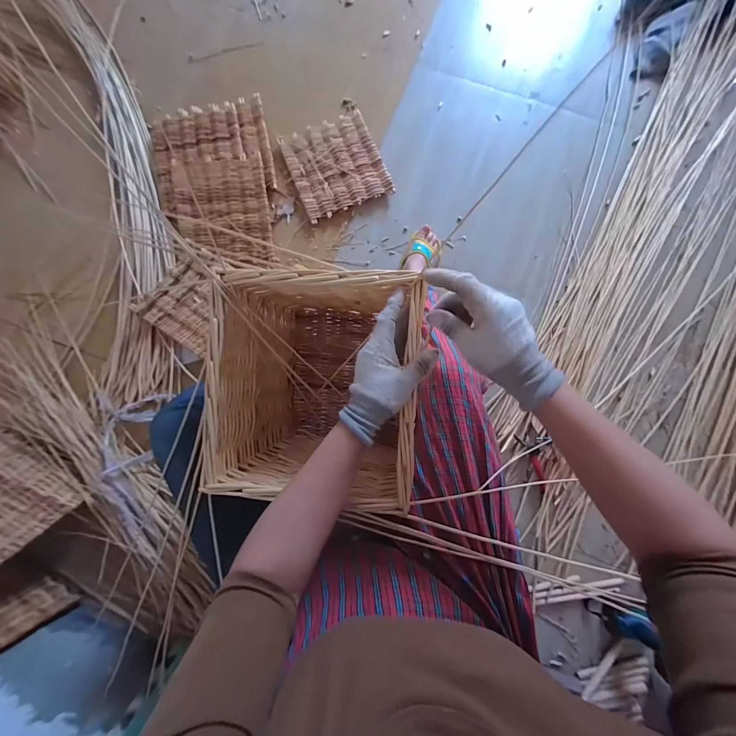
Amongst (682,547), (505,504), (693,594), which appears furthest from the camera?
(505,504)

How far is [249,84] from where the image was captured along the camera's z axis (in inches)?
36.28

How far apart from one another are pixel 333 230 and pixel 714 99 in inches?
44.65

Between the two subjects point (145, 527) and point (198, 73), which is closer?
point (145, 527)

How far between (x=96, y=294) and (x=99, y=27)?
83.7 centimetres

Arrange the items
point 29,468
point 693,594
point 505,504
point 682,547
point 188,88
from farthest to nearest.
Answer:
point 188,88, point 29,468, point 505,504, point 682,547, point 693,594

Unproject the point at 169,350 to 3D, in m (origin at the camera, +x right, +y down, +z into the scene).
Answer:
(-0.536, -0.047, 0.834)

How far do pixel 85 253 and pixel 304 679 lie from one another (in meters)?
1.225

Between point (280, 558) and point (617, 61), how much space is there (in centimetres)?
149.4

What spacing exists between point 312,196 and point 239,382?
2.152 feet

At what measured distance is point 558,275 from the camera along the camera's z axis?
85.9 cm

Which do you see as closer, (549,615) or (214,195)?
(549,615)

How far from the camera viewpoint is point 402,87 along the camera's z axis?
92.8 cm

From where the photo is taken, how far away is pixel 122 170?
0.871 meters

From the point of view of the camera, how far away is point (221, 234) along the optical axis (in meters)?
0.887

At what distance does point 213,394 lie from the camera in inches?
16.55

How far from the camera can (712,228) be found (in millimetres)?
840

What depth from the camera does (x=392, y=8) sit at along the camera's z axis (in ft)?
3.109

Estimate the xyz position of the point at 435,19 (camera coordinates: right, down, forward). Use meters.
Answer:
(0.207, -1.062, 0.942)

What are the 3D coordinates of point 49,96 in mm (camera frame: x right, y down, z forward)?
(-948, -809, 920)

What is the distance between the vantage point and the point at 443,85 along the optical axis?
919mm

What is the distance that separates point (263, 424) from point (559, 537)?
77.2cm

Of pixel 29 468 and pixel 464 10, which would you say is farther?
pixel 464 10
